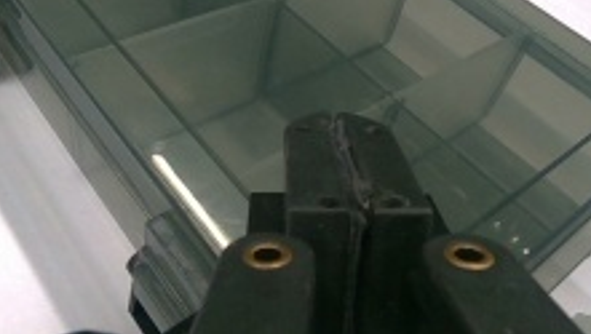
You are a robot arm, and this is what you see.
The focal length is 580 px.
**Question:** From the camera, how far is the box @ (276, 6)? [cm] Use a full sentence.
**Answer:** The box @ (276, 6) has a depth from the camera of 16.5 cm.

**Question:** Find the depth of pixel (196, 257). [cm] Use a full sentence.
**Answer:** Relative to the camera, pixel (196, 257) sits at a depth of 8.8 cm.

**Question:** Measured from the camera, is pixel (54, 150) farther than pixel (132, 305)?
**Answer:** Yes

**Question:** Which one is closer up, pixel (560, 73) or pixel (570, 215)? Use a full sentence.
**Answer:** When pixel (560, 73) and pixel (570, 215) are compared by distance to the camera, the closer is pixel (570, 215).

